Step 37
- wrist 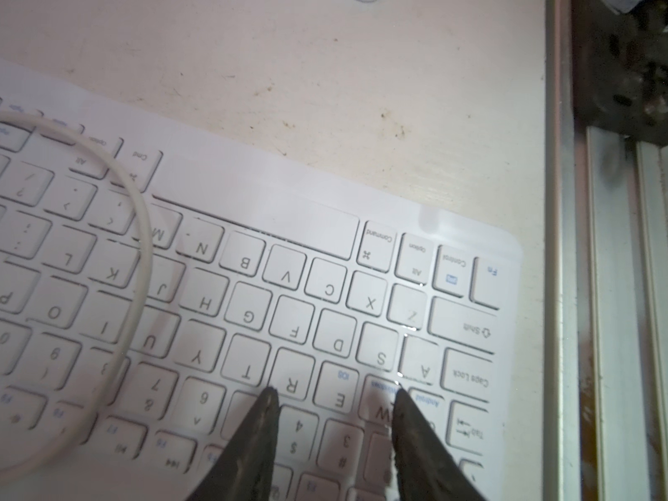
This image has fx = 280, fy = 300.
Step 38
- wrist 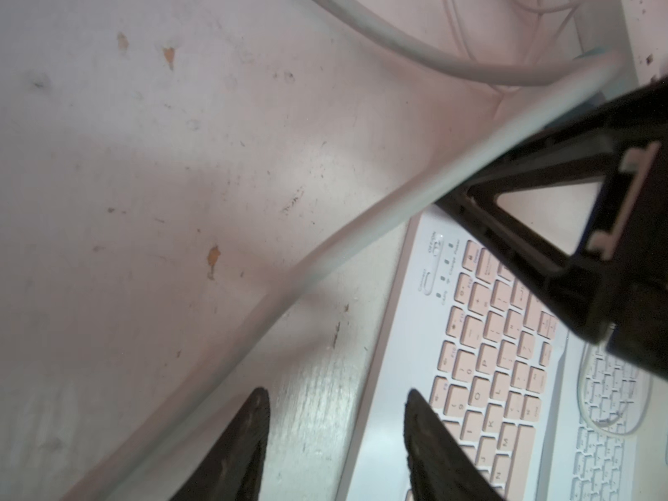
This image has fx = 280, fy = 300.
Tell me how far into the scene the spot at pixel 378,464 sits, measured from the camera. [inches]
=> Around 4.9 in.
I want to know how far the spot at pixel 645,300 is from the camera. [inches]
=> It's about 2.9 in away.
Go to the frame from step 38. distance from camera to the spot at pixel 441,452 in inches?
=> Somewhere near 2.7 in.
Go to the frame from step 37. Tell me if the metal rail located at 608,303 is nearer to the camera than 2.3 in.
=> No.
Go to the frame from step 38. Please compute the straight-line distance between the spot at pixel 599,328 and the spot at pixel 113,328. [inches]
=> About 5.6 in.
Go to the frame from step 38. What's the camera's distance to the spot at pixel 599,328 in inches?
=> Roughly 3.2 in.
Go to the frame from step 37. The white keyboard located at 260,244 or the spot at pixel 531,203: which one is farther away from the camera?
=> The spot at pixel 531,203 is further away.
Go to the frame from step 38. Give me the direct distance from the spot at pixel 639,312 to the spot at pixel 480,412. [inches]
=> 4.1 in or so.
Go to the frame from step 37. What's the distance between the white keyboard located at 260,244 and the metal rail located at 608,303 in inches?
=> They're about 6.1 in apart.
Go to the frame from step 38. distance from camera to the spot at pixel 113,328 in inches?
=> 3.3 in or so.
